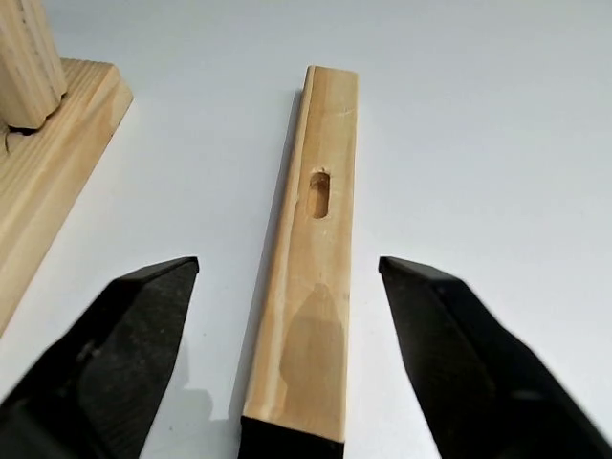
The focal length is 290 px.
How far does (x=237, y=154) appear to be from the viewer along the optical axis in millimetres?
170

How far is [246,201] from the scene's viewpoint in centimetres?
15.7

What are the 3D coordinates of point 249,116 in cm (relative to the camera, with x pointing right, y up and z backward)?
(-3.3, 8.2, -18.3)

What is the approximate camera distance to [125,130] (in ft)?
0.576

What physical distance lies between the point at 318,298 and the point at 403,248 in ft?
0.191

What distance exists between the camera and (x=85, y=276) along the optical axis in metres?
0.134

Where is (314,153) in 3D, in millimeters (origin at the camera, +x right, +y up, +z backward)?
(7, 50, -154)

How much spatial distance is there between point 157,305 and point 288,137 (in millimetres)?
136

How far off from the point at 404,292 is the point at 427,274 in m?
0.011

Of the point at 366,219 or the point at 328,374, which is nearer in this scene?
the point at 328,374

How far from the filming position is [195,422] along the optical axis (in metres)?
0.110

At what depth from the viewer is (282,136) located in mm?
179

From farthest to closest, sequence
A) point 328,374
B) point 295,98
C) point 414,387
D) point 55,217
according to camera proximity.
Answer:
point 295,98 > point 55,217 > point 328,374 > point 414,387

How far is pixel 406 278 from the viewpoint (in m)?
0.080

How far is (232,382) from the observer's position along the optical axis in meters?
0.118

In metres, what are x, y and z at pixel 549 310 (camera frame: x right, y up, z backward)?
(0.120, -0.031, -0.140)

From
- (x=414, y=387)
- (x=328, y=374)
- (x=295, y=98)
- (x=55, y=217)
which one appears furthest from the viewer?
(x=295, y=98)

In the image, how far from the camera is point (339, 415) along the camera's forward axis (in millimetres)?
100

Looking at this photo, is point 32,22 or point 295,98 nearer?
point 32,22

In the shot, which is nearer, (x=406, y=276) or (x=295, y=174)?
(x=406, y=276)

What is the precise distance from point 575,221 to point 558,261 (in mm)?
32

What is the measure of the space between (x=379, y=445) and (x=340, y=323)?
0.045 meters

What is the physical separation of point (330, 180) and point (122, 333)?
11.4 cm
